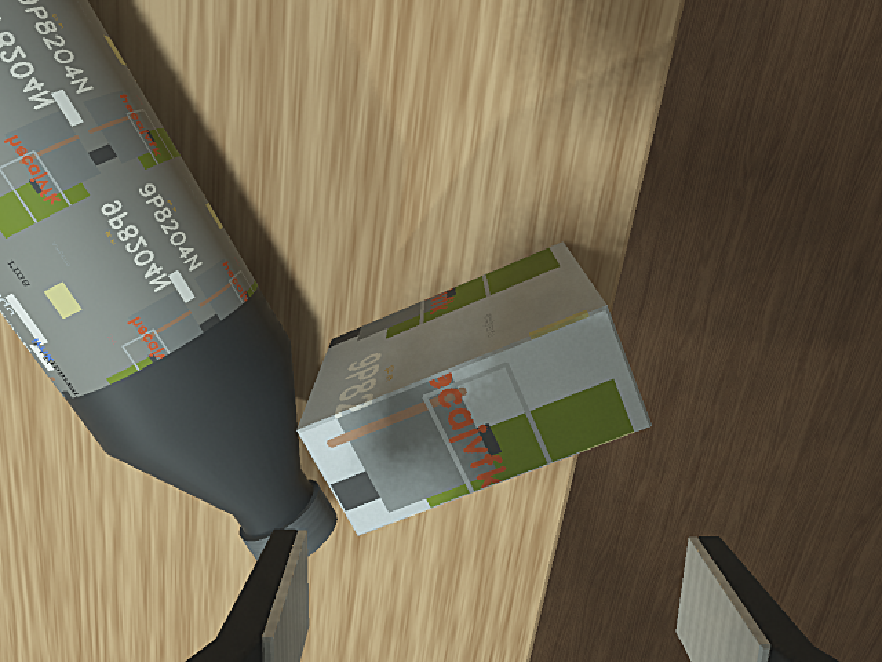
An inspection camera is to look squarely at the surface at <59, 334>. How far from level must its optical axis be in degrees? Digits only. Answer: 78
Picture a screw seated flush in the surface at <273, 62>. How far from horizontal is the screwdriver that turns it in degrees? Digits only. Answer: 90
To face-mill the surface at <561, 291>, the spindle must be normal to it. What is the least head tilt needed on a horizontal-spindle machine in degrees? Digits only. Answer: 0
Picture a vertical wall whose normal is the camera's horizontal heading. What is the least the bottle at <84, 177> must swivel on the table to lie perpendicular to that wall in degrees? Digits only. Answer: 25
